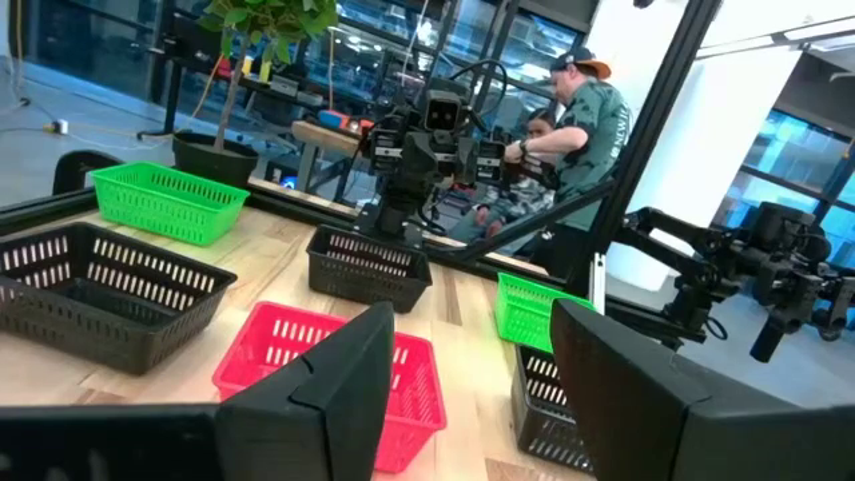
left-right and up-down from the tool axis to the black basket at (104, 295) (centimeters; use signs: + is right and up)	-30.8, -12.1
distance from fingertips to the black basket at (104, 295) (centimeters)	41.6
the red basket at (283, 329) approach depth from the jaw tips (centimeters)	22.3
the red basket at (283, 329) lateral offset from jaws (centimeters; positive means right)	-13.6
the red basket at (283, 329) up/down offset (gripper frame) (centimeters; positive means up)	-13.7
